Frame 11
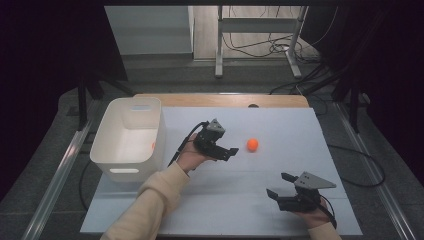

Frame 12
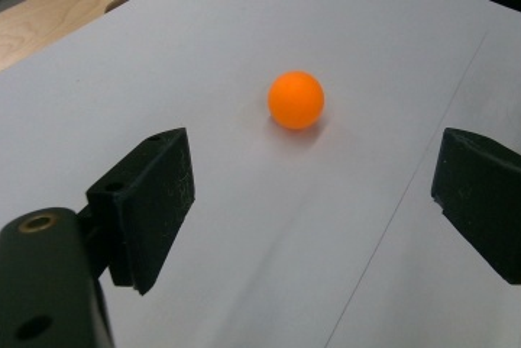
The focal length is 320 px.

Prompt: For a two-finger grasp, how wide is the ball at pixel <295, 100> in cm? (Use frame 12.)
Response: 3.8

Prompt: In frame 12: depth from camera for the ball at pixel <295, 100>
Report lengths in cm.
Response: 20.6

